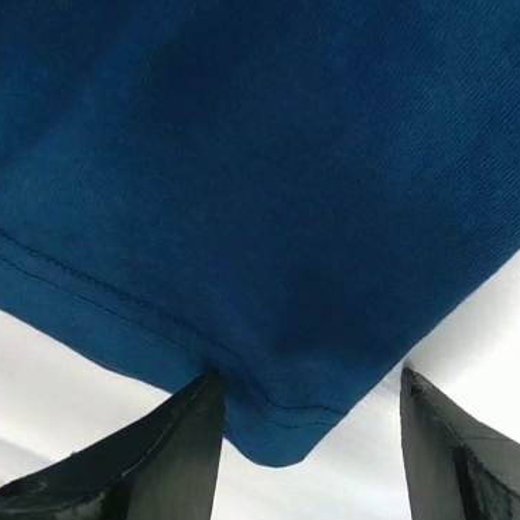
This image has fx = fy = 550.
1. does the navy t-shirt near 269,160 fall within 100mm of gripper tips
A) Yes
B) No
A) Yes
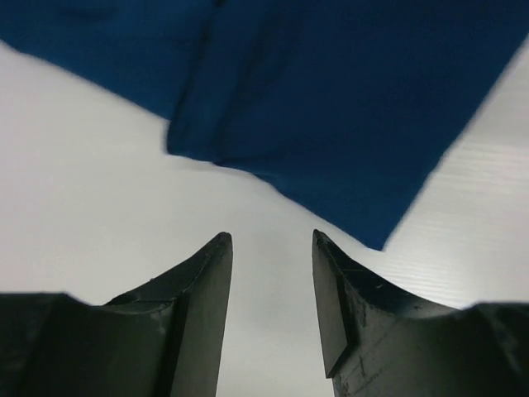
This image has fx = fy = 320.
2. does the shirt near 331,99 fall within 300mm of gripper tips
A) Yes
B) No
A) Yes
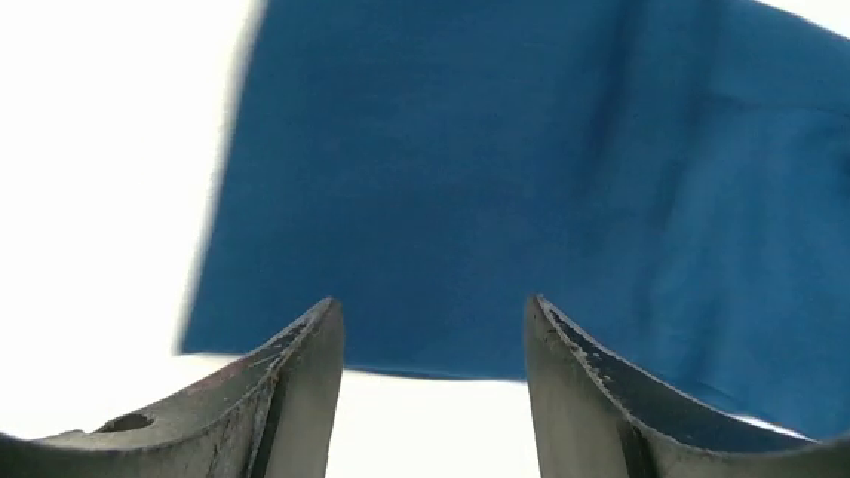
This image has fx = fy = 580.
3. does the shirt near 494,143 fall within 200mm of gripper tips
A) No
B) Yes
B) Yes
